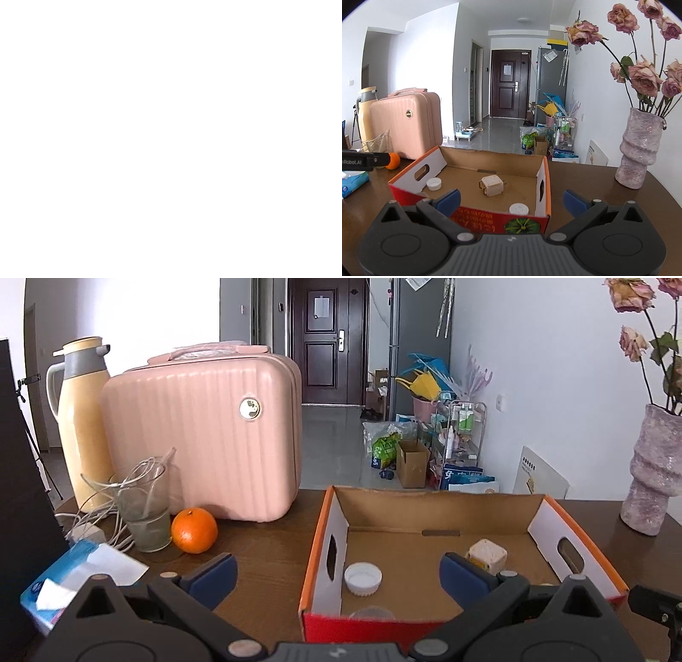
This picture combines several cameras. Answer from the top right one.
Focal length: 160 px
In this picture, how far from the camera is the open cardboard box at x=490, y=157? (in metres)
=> 0.447 metres
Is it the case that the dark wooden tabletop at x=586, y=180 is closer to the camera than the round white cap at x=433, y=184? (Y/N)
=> N
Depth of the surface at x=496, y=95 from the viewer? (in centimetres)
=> 457.2 centimetres
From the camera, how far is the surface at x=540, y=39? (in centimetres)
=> 359.9 centimetres
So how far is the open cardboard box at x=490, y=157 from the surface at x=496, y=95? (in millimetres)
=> 4506 millimetres
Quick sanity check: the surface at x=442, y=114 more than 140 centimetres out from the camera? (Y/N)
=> Y
